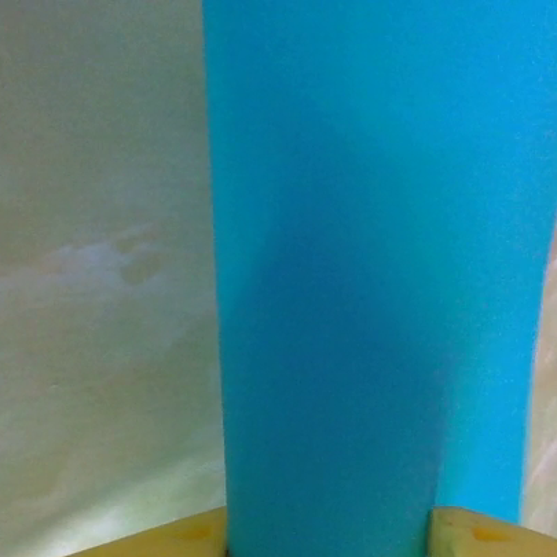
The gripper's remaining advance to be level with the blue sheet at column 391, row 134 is 3.4 centimeters.
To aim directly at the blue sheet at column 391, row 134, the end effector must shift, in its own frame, up.
